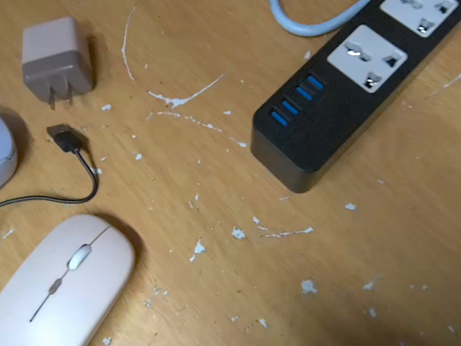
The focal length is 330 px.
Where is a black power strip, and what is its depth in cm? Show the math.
Position in the image: (332, 98)
Edge pixels: (329, 41), (391, 99)
Size in the image = sqrt((391 - 329)^2 + (99 - 41)^2) = 85 px
Real size ≈ 5.0 cm
Distance = focal length * real size / size in the image = 330 * 5.0 / 85 = 19.4 cm
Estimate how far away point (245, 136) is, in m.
0.22
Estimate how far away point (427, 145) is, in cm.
20.8
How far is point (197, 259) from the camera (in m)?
0.20
